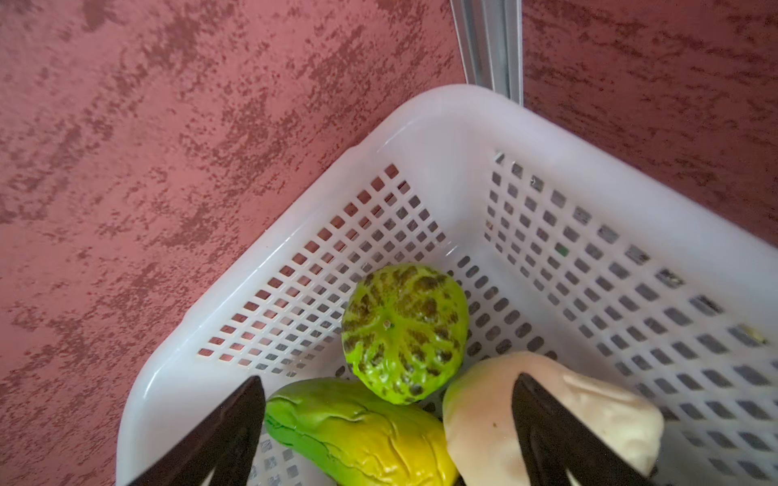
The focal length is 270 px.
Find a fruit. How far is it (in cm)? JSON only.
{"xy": [406, 311], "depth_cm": 14.2}
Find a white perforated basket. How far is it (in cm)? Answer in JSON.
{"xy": [606, 277], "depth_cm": 11.4}
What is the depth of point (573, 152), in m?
0.10
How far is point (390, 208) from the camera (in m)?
0.17
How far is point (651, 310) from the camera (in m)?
0.10
